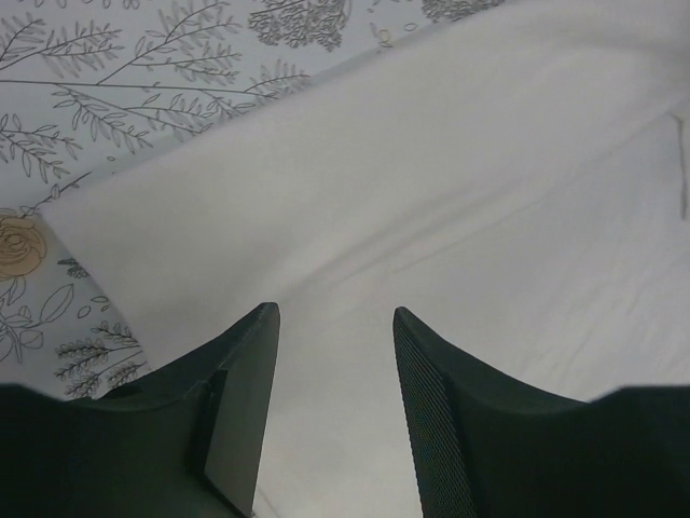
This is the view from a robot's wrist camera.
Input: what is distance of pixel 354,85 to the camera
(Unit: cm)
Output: Pixel 354,85 sits about 21.7 cm away.
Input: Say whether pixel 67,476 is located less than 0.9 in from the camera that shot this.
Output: No.
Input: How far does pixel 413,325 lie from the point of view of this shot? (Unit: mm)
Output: Looks like 122 mm.
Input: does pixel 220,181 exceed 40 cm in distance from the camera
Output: No.
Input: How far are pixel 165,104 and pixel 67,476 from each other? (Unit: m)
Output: Roughly 0.181 m in a straight line.
